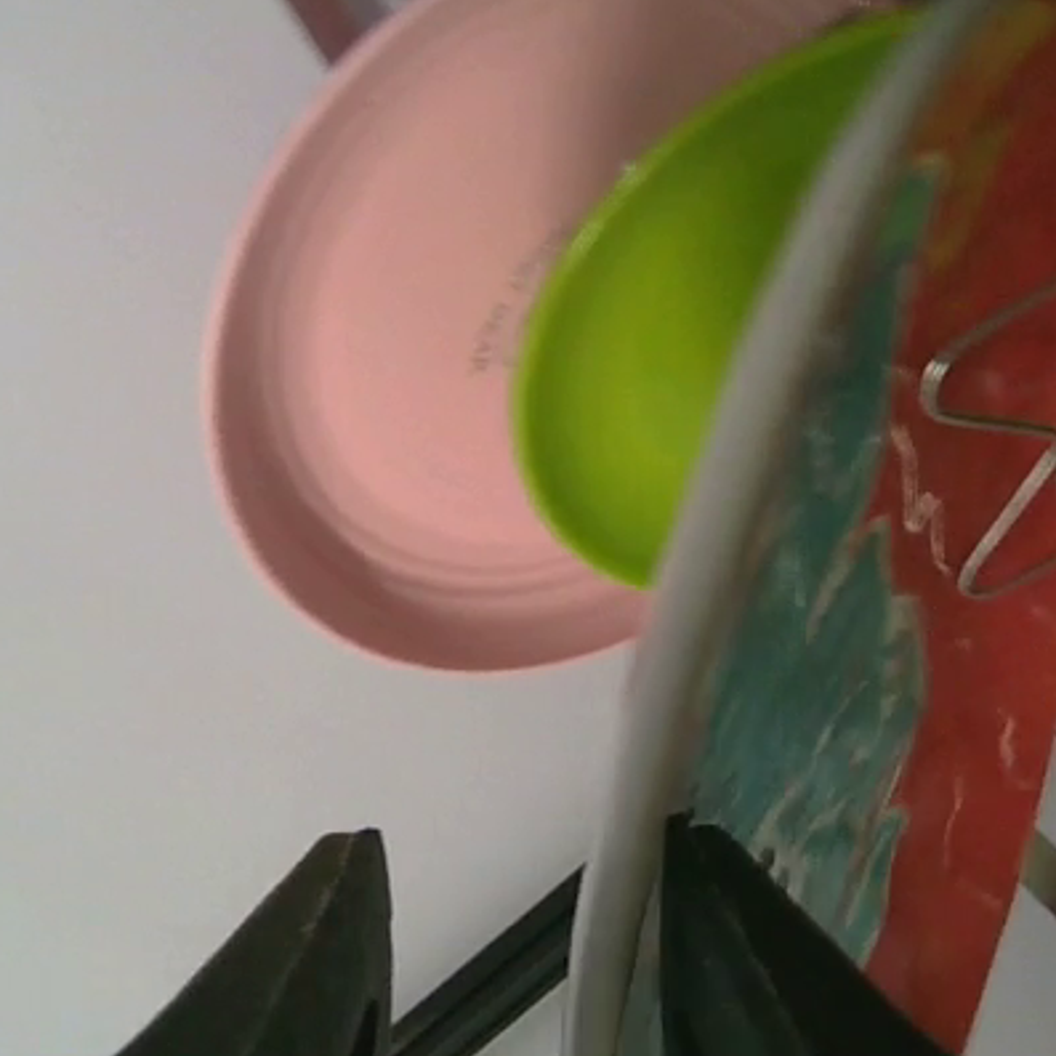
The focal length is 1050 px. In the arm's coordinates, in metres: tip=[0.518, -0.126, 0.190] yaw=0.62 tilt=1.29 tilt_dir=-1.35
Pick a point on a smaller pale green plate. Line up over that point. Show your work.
Smaller pale green plate: at (634, 325)
Spot straight below the gripper: (622, 812)
Error right in the picture ≈ -0.046 m
Error up in the picture ≈ -0.099 m, after correcting for the viewing angle (in raw pixels, the point is above the landing spot)
Picture right, in the arm's axes = (cos(yaw), sin(yaw)) = (cos(0.62), sin(0.62)) = (0.814, 0.581)
Picture up, in the arm's axes = (-sin(yaw), cos(yaw)) = (-0.581, 0.814)
Move = error right * picture right + error up * picture up = -0.046 * (0.814, 0.581) + (-0.099) * (-0.581, 0.814) = (0.020, -0.107) m
Goal = tip + move = (0.518, -0.126) + (0.020, -0.107) = (0.538, -0.233) m
Distance to move = sqrt(0.020^2 + (-0.107)^2) = 0.109 m
Lined up before the move (within 0.02 m)? 0.109 >= 0.02, so no
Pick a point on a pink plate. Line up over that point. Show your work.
Pink plate: at (464, 139)
Spot straight below the gripper: (622, 812)
Error right in the picture ≈ -0.097 m
Error up in the picture ≈ -0.105 m, after correcting for the viewing angle (in raw pixels, the point is above the landing spot)
Picture right, in the arm's axes = (cos(yaw), sin(yaw)) = (cos(0.62), sin(0.62)) = (0.814, 0.581)
Picture up, in the arm's axes = (-sin(yaw), cos(yaw)) = (-0.581, 0.814)
Move = error right * picture right + error up * picture up = -0.097 * (0.814, 0.581) + (-0.105) * (-0.581, 0.814) = (-0.018, -0.142) m
Goal = tip + move = (0.518, -0.126) + (-0.018, -0.142) = (0.500, -0.268) m
Distance to move = sqrt((-0.018)^2 + (-0.142)^2) = 0.143 m
Lined up before the move (within 0.02 m)? 0.143 >= 0.02, so no
